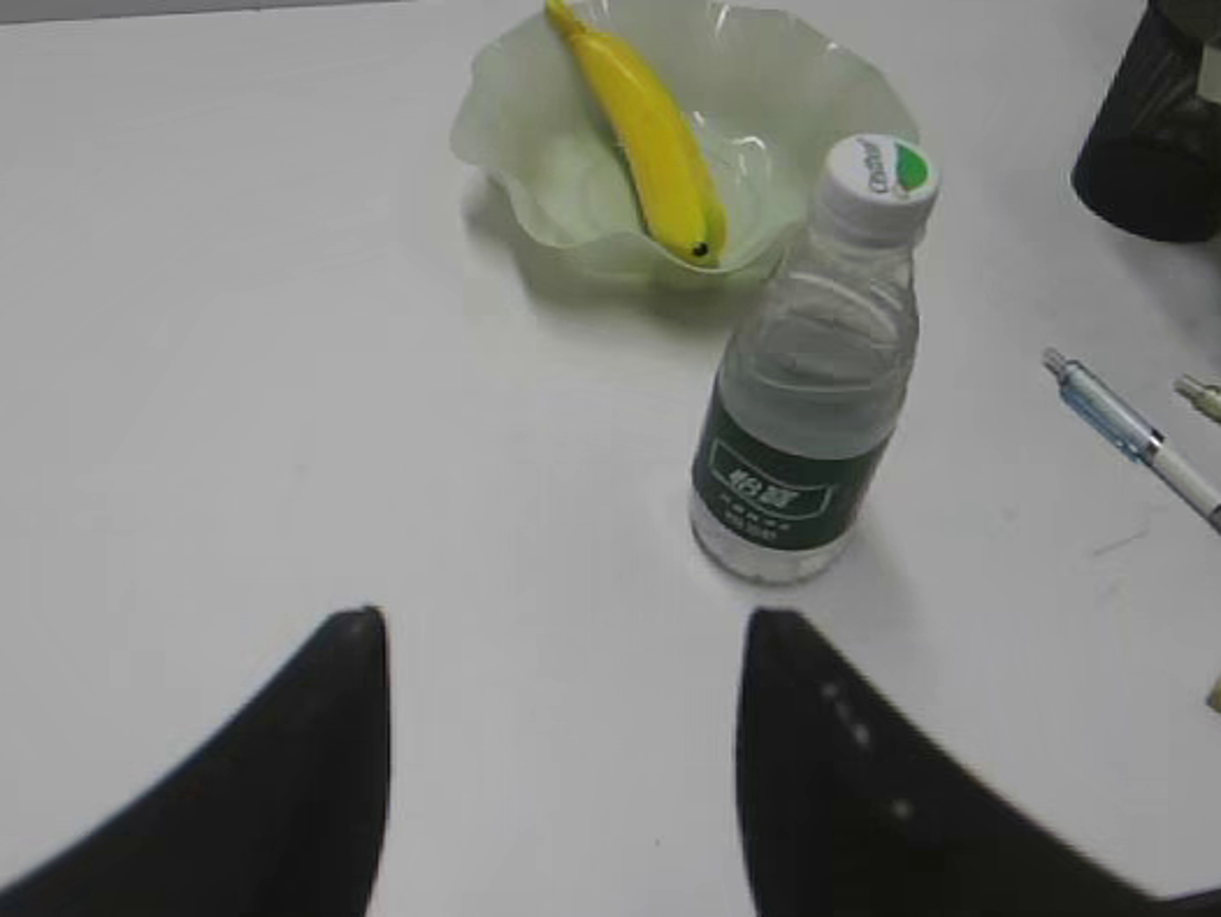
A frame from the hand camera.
1. Does a 9 cm opening suffice to grasp the bottle across its width? Answer yes or no.
yes
2. Compare the white cap with the banana: which one is closer to the camera?
the white cap
3. Can you tell how far the bottle is from the camera? (in centimetres)
33.9 cm
